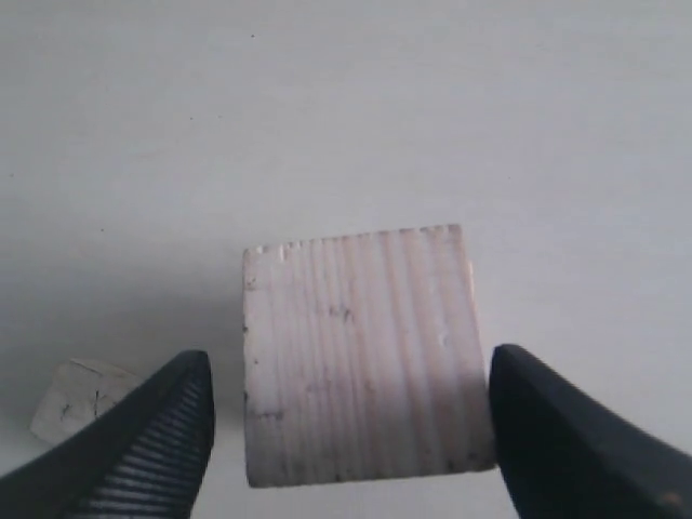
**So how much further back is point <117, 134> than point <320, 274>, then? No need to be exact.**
approximately 9 inches

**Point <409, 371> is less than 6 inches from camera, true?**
yes

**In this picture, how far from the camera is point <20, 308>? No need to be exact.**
approximately 13 inches

